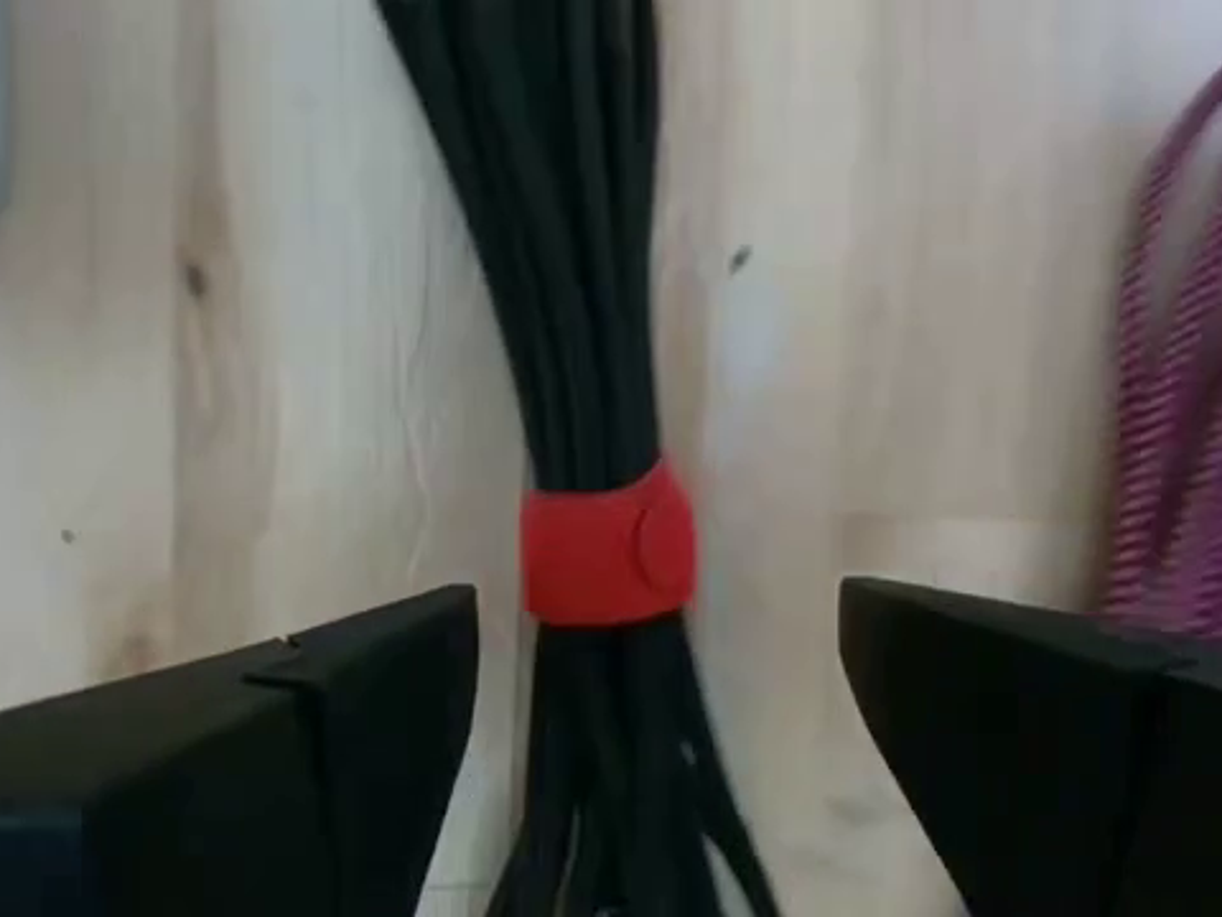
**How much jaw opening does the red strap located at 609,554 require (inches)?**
0.9

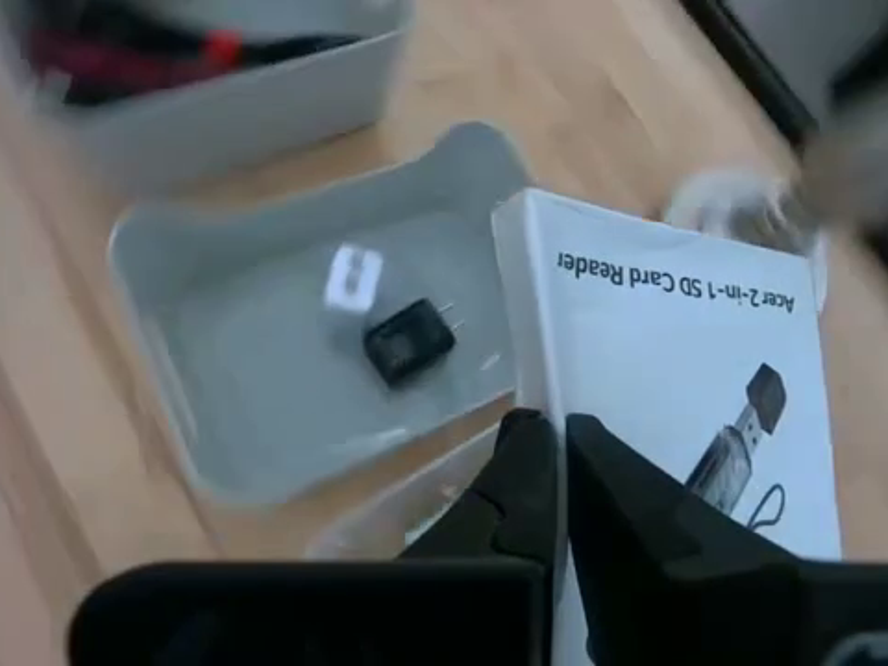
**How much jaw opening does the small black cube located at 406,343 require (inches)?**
1.8

